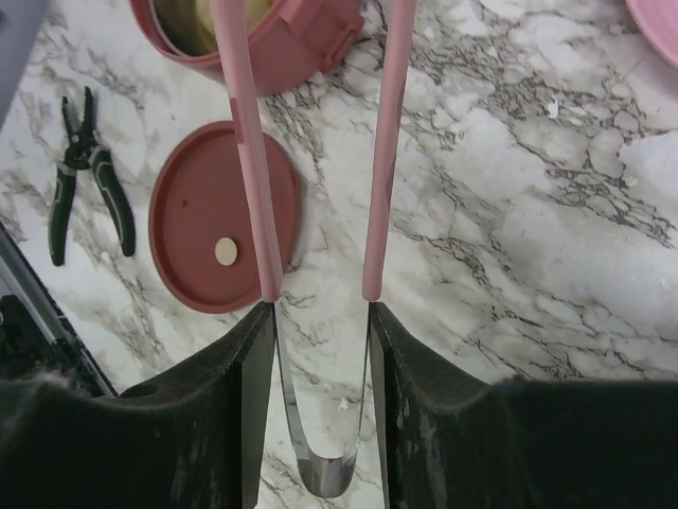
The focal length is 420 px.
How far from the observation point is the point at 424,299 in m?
0.260

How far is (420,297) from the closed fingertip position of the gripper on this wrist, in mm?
125

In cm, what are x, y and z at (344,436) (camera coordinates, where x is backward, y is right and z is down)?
(-28.7, 0.2, 12.4)

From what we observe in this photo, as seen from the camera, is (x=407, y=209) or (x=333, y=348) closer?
(x=407, y=209)

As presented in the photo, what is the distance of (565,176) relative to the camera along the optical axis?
0.737 ft

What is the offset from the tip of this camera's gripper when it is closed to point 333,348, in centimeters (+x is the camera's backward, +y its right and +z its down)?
(-14.0, 0.0, 4.4)

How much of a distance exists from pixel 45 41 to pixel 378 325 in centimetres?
50.6

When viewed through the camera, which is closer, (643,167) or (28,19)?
(643,167)

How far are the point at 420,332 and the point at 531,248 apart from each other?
8.3cm

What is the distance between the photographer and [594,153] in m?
0.218

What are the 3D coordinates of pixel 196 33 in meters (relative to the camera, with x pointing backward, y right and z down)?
(-0.304, -0.108, -0.166)

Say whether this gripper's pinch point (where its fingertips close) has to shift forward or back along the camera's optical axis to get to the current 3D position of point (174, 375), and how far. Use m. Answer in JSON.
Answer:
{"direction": "back", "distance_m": 0.067}

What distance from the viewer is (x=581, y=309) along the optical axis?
0.731 ft

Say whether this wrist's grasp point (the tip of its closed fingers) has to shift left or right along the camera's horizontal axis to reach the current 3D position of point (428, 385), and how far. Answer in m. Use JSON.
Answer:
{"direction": "right", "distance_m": 0.021}

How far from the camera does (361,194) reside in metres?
0.277

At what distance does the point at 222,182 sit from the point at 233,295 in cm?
8.7

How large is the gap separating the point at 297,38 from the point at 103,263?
0.936 feet

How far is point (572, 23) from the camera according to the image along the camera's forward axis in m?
0.221

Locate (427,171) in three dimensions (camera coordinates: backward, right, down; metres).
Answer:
(-0.258, 0.053, -0.053)

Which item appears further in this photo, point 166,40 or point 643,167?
point 166,40

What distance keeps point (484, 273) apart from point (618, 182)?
3.25 inches

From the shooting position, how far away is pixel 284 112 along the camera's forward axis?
0.301 m

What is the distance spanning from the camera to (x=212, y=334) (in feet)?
1.105

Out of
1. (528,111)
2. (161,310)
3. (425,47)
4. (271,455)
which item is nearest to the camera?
(528,111)

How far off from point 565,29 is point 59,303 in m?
0.492

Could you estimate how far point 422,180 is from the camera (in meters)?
0.259

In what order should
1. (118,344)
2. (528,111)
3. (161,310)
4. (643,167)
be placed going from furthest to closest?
1. (118,344)
2. (161,310)
3. (528,111)
4. (643,167)
